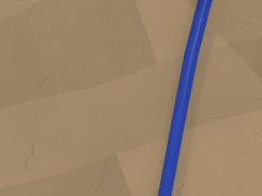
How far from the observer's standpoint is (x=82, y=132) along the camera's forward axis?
0.234 meters

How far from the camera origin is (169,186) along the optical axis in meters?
0.235

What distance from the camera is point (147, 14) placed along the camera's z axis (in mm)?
223

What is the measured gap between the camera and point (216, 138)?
0.238 metres
